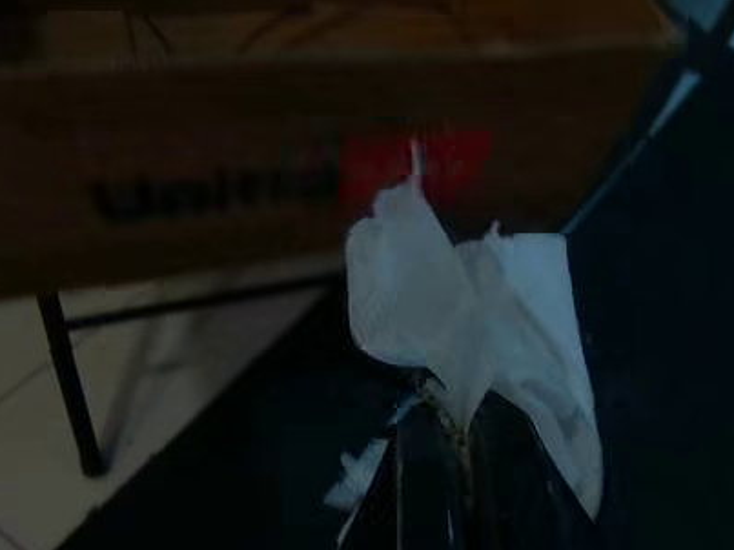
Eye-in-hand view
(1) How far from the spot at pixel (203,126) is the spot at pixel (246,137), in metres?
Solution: roughly 0.024 m
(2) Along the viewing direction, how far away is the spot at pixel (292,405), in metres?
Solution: roughly 0.831 m
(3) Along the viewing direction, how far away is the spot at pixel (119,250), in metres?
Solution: roughly 0.424 m
